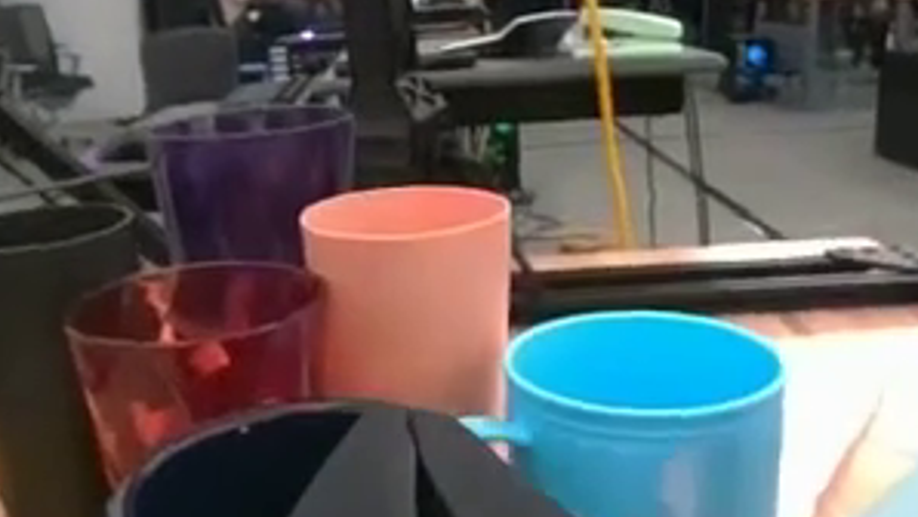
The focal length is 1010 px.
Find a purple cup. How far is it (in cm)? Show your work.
Pixel: (251, 164)
Edges: (155, 184), (349, 184)
Size in pixels = 349 - 155 = 194 px
Physical size ≈ 8.0 cm
Distance from the camera = focal length × physical size / size in pixels = 1010 × 8.0 / 194 = 41.6 cm
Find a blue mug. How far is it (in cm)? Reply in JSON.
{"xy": [639, 429], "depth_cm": 28.0}
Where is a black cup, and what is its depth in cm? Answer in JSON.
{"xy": [23, 260], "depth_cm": 36.1}
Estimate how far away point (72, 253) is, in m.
0.364
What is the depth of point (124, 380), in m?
0.311
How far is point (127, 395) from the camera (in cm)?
31.2
